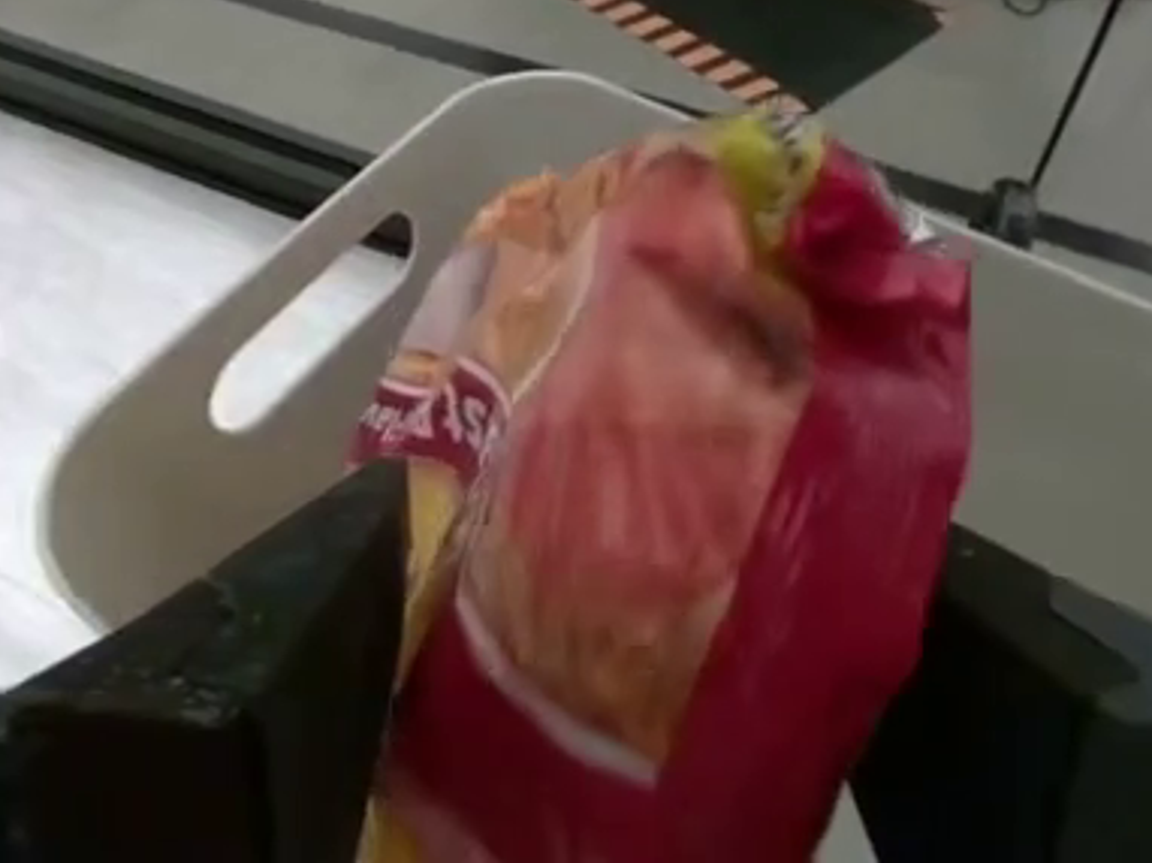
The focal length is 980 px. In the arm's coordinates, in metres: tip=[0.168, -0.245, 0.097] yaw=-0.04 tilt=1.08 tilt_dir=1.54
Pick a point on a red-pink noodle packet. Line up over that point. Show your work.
Red-pink noodle packet: pixel (655, 472)
Going straight down, the gripper lands at: (587, 490)
Offset right in the picture ≈ 0.002 m
Offset up in the picture ≈ -0.017 m
Picture right, in the arm's axes = (cos(yaw), sin(yaw)) = (cos(-0.04), sin(-0.04)) = (0.999, -0.040)
Picture up, in the arm's axes = (-sin(yaw), cos(yaw)) = (0.040, 0.999)
Move = offset right · picture right + offset up · picture up = 0.002 · (0.999, -0.040) + (-0.017) · (0.040, 0.999) = (0.001, -0.017) m
Goal = tip + move = (0.168, -0.245) + (0.001, -0.017) = (0.169, -0.262) m
Length of the move = √(0.001² + (-0.017)²) = 0.017 m
Lined up already (within 0.02 m)? 0.017 < 0.02, so yes
